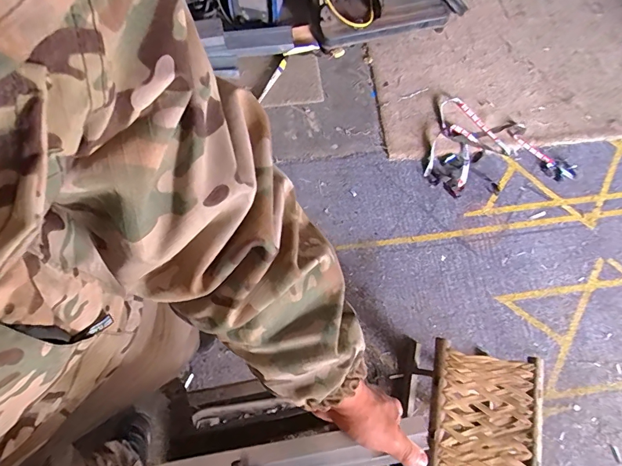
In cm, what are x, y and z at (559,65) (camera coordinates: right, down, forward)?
(79.2, -53.3, 128.7)

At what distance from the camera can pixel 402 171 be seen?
1.307 meters

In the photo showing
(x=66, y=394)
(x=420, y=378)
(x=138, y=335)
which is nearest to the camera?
(x=66, y=394)

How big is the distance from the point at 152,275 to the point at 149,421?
0.952 metres

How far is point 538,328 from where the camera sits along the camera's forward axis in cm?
112.6

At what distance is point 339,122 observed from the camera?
4.492 ft

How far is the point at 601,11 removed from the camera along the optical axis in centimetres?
120.8

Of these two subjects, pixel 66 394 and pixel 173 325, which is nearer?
pixel 66 394

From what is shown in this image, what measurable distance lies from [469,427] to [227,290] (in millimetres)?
795

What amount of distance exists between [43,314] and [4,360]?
36 millimetres

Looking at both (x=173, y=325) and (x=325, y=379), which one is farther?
(x=173, y=325)

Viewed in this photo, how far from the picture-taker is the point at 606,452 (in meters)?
1.032

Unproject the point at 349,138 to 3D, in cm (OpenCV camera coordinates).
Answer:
(12.9, -31.6, 134.6)

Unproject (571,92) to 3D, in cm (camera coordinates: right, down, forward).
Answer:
(80.4, -43.4, 124.7)

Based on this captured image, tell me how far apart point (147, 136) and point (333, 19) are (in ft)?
4.482

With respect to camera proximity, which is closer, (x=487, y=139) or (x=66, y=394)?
(x=66, y=394)

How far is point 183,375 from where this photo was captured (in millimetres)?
1109

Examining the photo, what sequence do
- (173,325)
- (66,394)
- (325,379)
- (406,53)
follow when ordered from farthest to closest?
(406,53) > (173,325) > (66,394) > (325,379)

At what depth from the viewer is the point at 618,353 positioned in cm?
109.3

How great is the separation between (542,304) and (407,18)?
3.442 ft

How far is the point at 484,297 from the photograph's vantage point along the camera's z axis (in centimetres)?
117.0

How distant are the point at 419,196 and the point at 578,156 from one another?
0.492 metres

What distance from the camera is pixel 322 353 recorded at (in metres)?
0.310
